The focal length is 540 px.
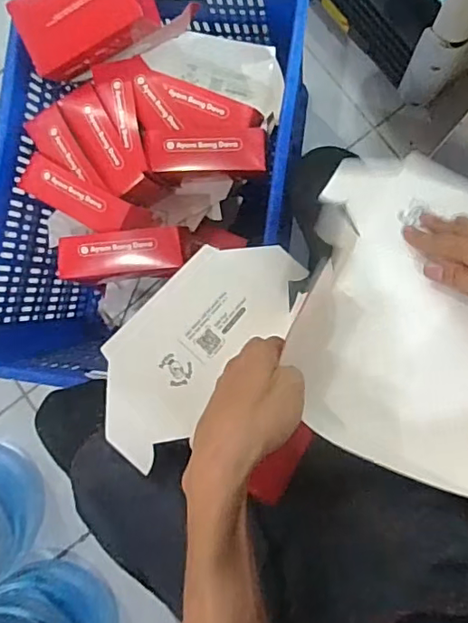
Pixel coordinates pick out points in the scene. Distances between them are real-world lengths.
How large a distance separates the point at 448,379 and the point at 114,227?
0.501 m

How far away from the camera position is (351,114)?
1.063m

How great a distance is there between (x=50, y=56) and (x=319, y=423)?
61.1 centimetres

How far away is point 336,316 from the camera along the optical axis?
0.485m

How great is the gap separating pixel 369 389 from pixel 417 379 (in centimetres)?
4.1

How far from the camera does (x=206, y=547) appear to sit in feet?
1.159

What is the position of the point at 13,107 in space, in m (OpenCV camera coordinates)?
(-0.322, -0.299, 0.777)

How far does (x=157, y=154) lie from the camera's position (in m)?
0.745

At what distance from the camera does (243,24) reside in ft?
2.681

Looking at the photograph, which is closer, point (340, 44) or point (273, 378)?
point (273, 378)

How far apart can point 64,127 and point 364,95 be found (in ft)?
2.009

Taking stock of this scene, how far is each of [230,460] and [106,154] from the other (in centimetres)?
54.0

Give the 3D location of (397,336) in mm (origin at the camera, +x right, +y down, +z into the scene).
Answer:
(144, 21, 471)

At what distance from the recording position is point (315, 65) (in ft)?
3.468

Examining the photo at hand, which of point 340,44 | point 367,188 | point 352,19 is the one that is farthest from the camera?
point 340,44

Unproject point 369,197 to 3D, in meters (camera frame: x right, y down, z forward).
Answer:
(0.138, -0.116, 0.531)

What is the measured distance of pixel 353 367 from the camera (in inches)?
18.41

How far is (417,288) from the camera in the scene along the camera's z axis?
478mm

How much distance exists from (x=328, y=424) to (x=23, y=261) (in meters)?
0.617

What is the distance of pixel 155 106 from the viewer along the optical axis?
0.742m

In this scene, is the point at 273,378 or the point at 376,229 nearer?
the point at 273,378

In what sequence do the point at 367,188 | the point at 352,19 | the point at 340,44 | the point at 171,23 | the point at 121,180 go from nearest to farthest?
the point at 367,188 → the point at 121,180 → the point at 171,23 → the point at 352,19 → the point at 340,44

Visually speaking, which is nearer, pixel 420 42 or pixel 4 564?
pixel 420 42
